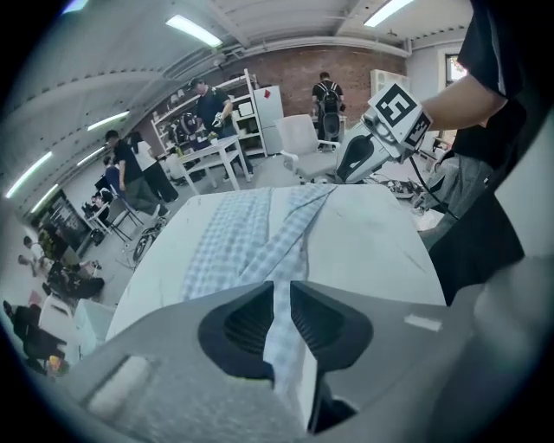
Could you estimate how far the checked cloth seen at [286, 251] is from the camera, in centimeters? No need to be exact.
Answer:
About 23cm.
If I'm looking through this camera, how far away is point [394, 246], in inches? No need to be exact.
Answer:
About 8in.
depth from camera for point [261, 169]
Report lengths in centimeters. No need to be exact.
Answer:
About 243cm.
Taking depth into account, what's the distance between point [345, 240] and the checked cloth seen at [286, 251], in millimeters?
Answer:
About 113mm.
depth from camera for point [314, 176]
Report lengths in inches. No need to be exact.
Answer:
About 45in.
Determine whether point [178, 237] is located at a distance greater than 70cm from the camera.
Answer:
No.
